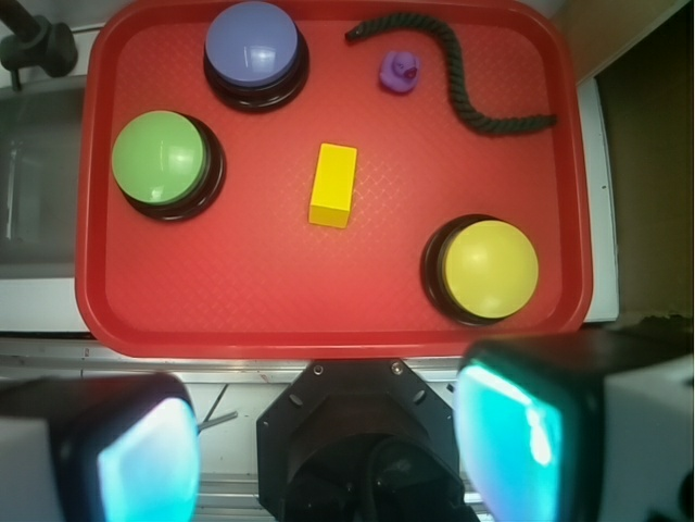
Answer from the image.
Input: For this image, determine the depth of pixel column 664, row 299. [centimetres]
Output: About 25.9 centimetres.
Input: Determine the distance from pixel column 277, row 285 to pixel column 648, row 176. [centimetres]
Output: About 31.6 centimetres.
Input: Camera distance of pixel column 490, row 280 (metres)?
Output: About 0.246 metres.
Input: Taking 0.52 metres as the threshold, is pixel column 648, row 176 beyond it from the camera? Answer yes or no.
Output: No.
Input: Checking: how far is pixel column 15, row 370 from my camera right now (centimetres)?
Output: About 27.8 centimetres.
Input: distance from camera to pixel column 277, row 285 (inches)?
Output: About 11.0 inches.
